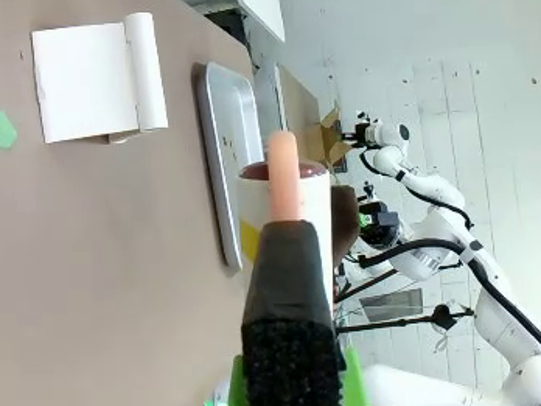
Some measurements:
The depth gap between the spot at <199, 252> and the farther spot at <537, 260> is 9.7ft.
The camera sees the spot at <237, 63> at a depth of 3.8ft.
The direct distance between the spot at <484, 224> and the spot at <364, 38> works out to 5.4ft.
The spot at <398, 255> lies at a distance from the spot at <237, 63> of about 1.8ft.
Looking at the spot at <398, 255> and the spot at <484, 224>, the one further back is the spot at <484, 224>.
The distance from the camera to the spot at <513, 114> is 12.3ft.
